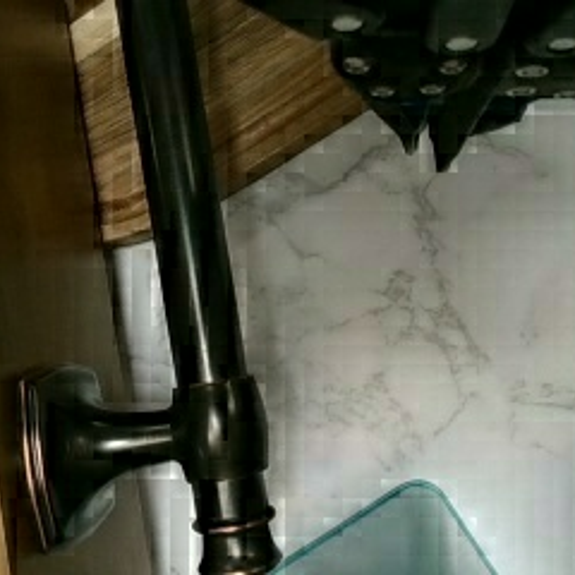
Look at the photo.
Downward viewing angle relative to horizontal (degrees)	81
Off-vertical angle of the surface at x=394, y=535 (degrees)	87
